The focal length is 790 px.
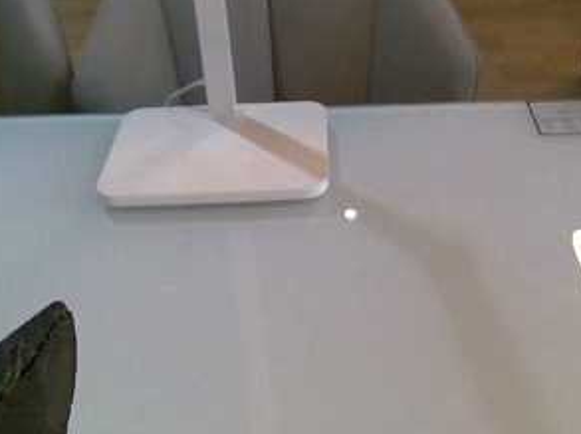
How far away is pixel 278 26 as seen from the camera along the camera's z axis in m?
1.063

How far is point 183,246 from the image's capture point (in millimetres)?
709

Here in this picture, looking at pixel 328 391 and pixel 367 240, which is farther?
pixel 367 240

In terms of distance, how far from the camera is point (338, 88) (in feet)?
3.499

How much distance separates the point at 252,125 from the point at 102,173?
6.39 inches

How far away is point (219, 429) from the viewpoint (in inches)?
21.46

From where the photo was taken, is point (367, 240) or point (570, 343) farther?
point (367, 240)

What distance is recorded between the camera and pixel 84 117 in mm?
904

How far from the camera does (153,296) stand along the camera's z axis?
0.657 m

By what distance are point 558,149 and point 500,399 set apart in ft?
1.130

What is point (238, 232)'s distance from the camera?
72.0cm

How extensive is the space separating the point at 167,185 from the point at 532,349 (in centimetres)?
36.4

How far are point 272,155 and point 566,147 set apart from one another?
11.97 inches

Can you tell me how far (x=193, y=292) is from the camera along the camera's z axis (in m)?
0.658

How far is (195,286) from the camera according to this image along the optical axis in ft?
2.175

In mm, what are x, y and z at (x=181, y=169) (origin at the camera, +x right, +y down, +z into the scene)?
(-105, -47, 774)

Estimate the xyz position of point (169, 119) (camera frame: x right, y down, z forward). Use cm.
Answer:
(-12.9, -10.5, 84.9)

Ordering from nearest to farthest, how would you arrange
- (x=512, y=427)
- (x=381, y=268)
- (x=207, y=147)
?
(x=512, y=427)
(x=381, y=268)
(x=207, y=147)

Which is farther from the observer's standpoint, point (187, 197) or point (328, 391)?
point (187, 197)

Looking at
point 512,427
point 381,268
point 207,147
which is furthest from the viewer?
point 207,147

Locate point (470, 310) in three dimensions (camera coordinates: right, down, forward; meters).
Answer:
(0.142, 0.073, 0.620)

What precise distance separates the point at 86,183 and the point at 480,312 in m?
0.408

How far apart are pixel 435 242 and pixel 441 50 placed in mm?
366
